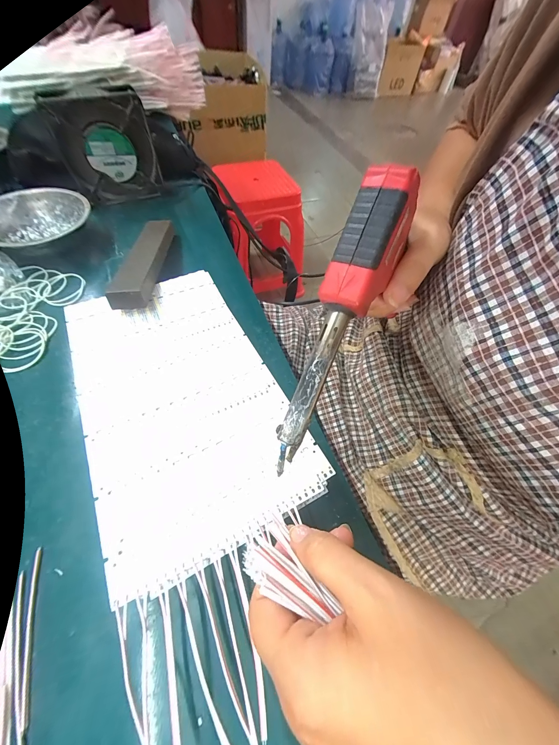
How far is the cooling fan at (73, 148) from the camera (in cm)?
37.7
